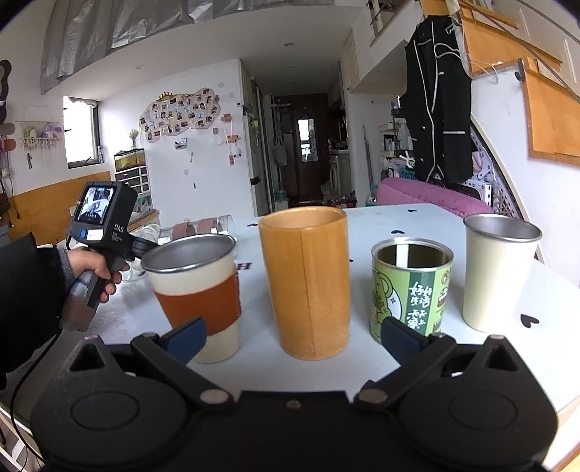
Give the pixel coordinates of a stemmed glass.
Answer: I can't find the stemmed glass in this picture.
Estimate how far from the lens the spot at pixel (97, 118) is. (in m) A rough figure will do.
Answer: 2.2 m.
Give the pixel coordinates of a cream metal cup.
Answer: (498, 272)
